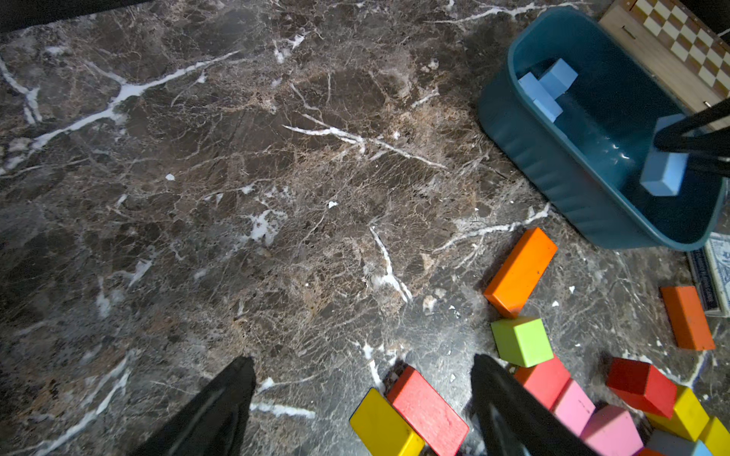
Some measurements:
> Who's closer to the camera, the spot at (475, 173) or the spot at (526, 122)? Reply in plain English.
From the camera's viewpoint, the closer of the spot at (475, 173) and the spot at (526, 122) is the spot at (526, 122).
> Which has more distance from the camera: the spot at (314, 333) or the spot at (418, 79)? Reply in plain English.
Of the two, the spot at (418, 79) and the spot at (314, 333), the farther is the spot at (418, 79).
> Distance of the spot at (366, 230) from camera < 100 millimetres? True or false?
false
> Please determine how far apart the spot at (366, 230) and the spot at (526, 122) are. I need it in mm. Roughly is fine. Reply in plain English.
The straight-line distance between the spot at (366, 230) and the spot at (526, 122) is 177 millimetres.
